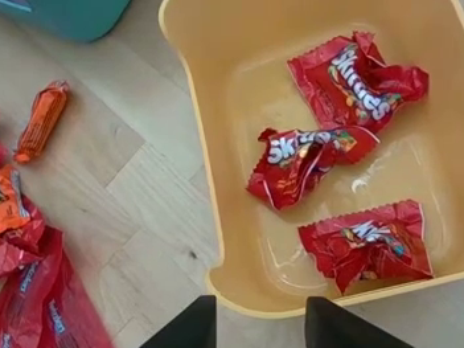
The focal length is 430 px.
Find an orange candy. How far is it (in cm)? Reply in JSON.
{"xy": [52, 99], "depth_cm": 34.0}
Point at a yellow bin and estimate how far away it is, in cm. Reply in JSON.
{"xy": [451, 160], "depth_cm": 23.4}
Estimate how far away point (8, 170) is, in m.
0.349
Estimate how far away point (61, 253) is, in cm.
30.8
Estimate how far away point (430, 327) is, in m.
0.235
